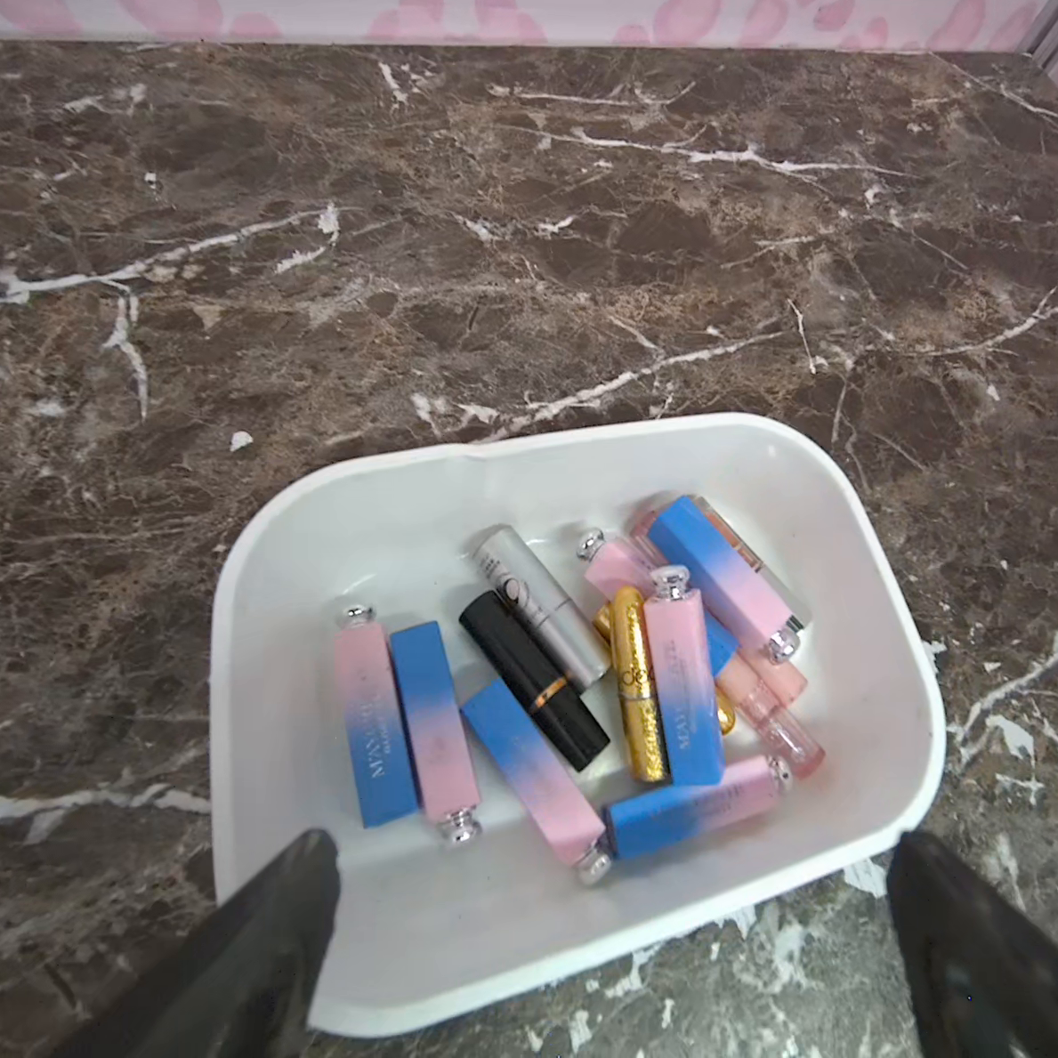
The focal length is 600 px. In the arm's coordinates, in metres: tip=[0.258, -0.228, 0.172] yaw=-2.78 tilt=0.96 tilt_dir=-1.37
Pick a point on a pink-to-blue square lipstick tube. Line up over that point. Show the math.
Pink-to-blue square lipstick tube: pixel (363, 651)
Where the gripper would land: (527, 854)
Error right in the image ≈ -0.071 m
Error up in the image ≈ 0.067 m
Image right, in the arm's axes = (cos(yaw), sin(yaw)) = (cos(-2.78), sin(-2.78)) = (-0.935, -0.354)
Image up, in the arm's axes = (-sin(yaw), cos(yaw)) = (0.354, -0.935)
Move = error right · image right + error up · image up = -0.071 · (-0.935, -0.354) + 0.067 · (0.354, -0.935) = (0.090, -0.038) m
New position = tip + move = (0.258, -0.228) + (0.090, -0.038) = (0.348, -0.266) m
Length of the move = √(0.090² + (-0.038)²) = 0.098 m
Lined up before the move (within 0.02 m)? 0.098 ≥ 0.02, so no
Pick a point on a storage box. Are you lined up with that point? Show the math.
Storage box: pixel (476, 922)
Where the gripper would land: (527, 854)
Error right in the image ≈ -0.019 m
Error up in the image ≈ -0.021 m
Image right, in the arm's axes = (cos(yaw), sin(yaw)) = (cos(-2.78), sin(-2.78)) = (-0.935, -0.354)
Image up, in the arm's axes = (-sin(yaw), cos(yaw)) = (0.354, -0.935)
Move = error right · image right + error up · image up = -0.019 · (-0.935, -0.354) + (-0.021) · (0.354, -0.935) = (0.010, 0.026) m
New position = tip + move = (0.258, -0.228) + (0.010, 0.026) = (0.268, -0.202) m
Length of the move = √(0.010² + 0.026²) = 0.028 m
Lined up (within 0.02 m)? 0.028 ≥ 0.02, so no
